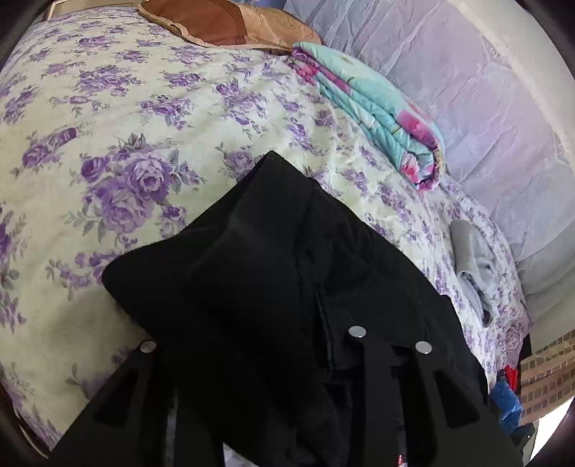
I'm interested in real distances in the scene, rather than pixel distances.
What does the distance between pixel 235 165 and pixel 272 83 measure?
21.0cm

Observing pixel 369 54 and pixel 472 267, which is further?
pixel 369 54

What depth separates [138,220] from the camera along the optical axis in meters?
0.09

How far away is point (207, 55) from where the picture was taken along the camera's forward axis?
233 millimetres

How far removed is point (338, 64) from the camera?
364 mm

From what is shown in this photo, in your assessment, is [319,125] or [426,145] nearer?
[319,125]

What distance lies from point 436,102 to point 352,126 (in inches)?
20.62

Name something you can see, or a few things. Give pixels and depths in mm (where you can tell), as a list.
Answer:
- black pants (272, 272)
- grey garment (474, 266): 350 mm
- floral bedsheet (107, 143): 92 mm
- brown pillow (223, 25)

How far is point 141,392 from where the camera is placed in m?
0.04

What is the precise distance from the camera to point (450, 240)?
0.43 meters

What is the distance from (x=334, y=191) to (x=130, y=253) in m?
0.18

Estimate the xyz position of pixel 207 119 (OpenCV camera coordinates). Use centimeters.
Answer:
(-6.5, -9.8, 15.8)

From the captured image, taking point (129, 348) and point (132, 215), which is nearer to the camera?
point (129, 348)

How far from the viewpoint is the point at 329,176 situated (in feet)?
0.71

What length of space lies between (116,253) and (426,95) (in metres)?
0.88

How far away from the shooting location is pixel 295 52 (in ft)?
1.27

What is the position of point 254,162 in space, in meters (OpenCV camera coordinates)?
(-0.023, -0.057, 0.164)

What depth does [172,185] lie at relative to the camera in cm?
11.3
